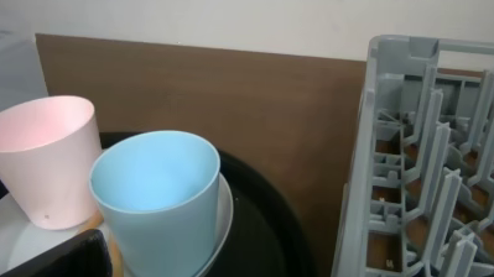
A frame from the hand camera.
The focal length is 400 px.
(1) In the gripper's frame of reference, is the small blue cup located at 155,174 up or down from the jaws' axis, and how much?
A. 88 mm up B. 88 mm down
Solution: B
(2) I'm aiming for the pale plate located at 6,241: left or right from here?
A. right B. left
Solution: B
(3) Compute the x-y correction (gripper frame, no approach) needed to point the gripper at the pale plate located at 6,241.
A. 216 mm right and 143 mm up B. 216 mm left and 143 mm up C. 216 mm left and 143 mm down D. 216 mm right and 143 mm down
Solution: C
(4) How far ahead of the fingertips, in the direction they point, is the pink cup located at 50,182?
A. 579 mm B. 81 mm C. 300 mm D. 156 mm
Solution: D
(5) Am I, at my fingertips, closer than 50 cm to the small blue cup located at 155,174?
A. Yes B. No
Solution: A
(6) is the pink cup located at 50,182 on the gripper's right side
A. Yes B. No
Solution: B
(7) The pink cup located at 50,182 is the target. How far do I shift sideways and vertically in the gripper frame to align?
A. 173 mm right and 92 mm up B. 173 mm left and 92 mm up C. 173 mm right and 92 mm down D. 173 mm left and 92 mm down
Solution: D
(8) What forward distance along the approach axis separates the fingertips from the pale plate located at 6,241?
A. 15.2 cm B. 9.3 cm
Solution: A
